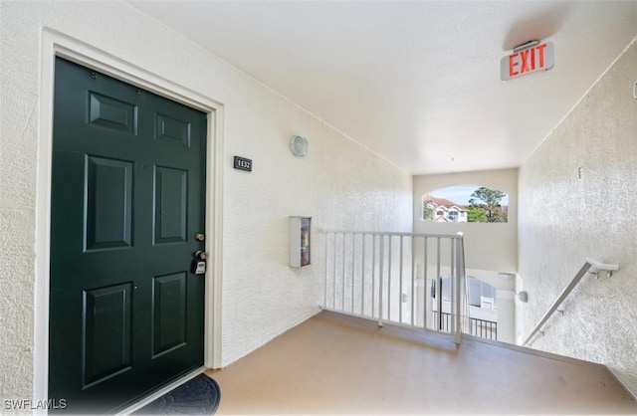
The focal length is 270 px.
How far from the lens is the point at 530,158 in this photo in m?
4.45

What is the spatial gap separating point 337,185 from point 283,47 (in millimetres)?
1835

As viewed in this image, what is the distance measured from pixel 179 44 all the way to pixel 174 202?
951 mm

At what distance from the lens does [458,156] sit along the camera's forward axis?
4578mm

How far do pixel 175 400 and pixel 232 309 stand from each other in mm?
576

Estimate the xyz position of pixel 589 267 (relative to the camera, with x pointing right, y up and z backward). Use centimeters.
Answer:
(209, -46, -205)

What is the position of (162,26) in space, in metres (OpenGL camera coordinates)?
(-0.88, 1.03, -1.50)

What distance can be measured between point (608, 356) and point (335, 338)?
1.90m

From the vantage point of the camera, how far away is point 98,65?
1.30 m

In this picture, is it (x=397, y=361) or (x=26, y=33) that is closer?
(x=26, y=33)

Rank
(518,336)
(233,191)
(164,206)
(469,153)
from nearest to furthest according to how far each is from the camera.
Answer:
(164,206) < (233,191) < (469,153) < (518,336)

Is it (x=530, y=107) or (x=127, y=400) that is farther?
(x=530, y=107)

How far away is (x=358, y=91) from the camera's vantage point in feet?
7.40

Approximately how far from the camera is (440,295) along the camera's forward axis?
299cm

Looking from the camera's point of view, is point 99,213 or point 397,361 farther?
point 397,361

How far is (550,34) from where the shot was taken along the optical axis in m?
1.50

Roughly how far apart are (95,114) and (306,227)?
67.1 inches

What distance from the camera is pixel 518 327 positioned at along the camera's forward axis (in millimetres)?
5668

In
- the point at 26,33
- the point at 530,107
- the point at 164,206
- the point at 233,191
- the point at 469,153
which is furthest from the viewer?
the point at 469,153

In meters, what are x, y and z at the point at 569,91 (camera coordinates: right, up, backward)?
(2.05, 0.96, -2.18)

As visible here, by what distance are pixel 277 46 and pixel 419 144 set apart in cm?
284

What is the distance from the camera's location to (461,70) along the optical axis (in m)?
1.89

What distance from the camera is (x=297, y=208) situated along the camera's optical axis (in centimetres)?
256
